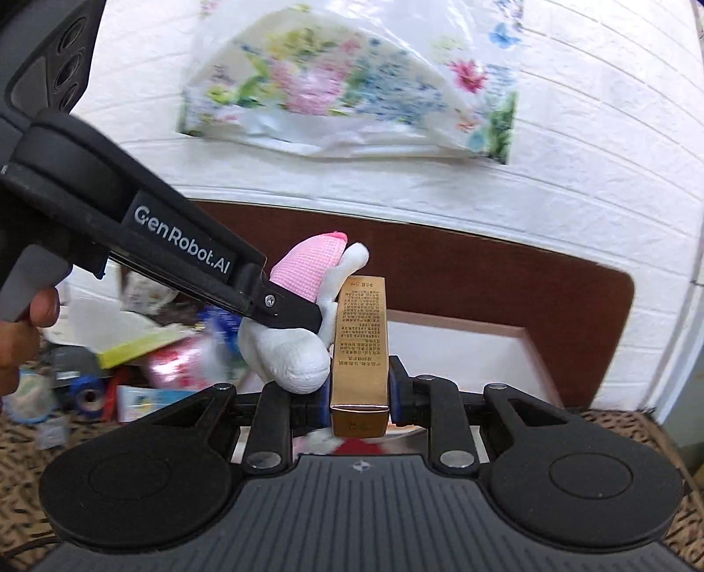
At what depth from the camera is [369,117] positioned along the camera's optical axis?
0.37 meters

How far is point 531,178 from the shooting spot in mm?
397

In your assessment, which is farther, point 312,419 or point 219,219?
point 219,219

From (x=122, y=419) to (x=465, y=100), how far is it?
21.54 inches

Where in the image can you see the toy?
(291, 352)

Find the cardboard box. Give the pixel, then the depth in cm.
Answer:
(519, 342), 40.1 cm

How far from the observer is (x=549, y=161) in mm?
386

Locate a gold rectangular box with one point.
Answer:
(361, 347)

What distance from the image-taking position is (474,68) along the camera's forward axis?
0.32m

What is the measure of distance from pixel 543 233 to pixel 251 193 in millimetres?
425

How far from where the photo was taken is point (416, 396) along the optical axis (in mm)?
94

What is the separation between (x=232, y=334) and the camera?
1.492 ft

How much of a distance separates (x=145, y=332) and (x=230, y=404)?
42.7 cm

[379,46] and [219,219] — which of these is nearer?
[379,46]

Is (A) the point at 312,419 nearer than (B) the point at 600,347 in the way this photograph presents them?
Yes

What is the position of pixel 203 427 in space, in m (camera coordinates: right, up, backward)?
(-0.036, -0.032, -0.063)

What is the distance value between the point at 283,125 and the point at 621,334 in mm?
588

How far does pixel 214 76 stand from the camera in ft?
1.11

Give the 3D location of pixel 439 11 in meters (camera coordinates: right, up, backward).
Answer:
(0.094, 0.330, -0.287)

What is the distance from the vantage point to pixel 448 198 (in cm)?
42.1

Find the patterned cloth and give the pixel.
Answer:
(17,462)
